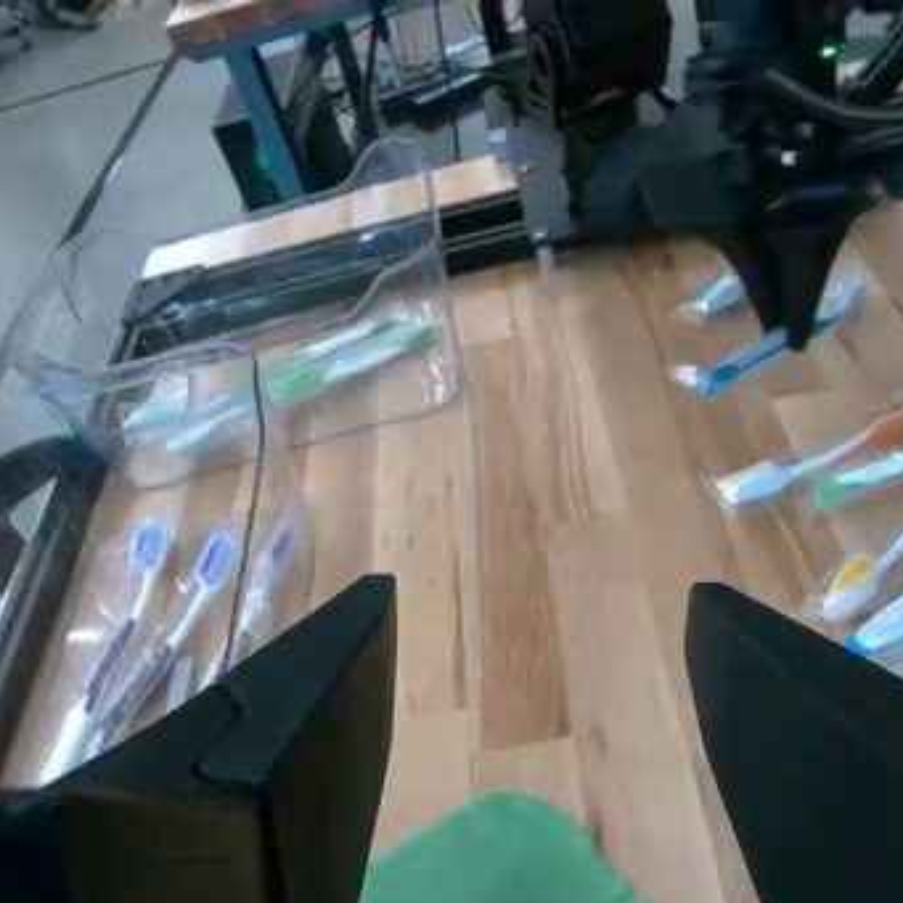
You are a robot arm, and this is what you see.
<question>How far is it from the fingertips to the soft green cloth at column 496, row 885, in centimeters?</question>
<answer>24.2</answer>
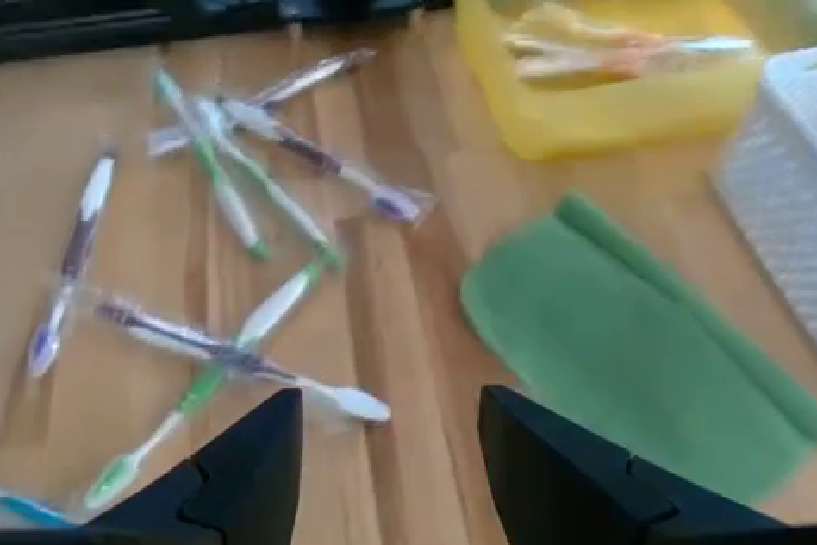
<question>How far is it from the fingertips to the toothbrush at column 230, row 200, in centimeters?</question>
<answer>30.1</answer>
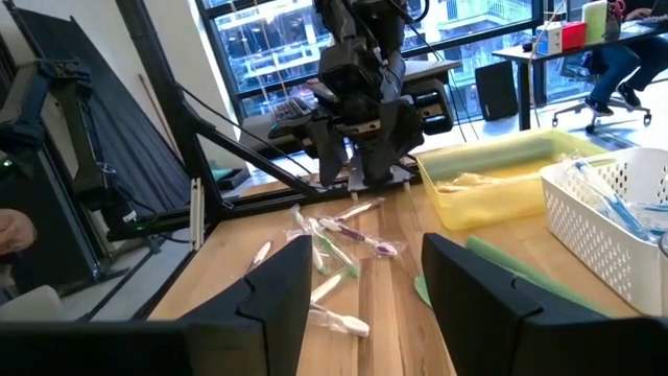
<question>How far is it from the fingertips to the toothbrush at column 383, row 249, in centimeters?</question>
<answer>39.1</answer>
